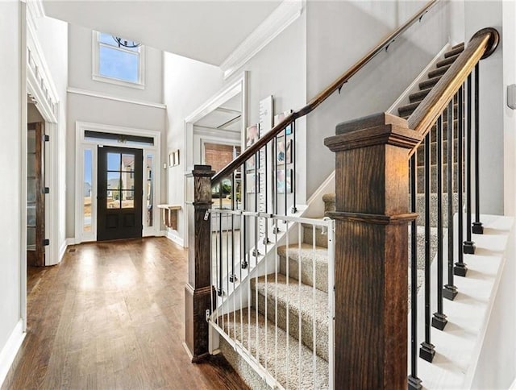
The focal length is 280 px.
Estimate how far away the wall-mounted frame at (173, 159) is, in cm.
562.9
